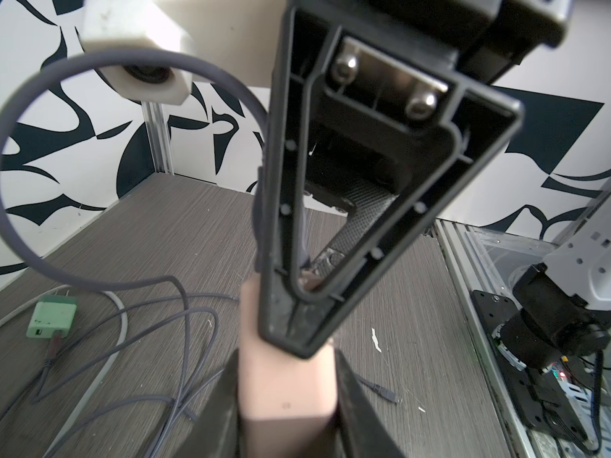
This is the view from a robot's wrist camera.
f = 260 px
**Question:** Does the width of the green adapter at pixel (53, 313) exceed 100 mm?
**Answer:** No.

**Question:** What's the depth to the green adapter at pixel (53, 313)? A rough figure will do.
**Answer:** Around 36 cm.

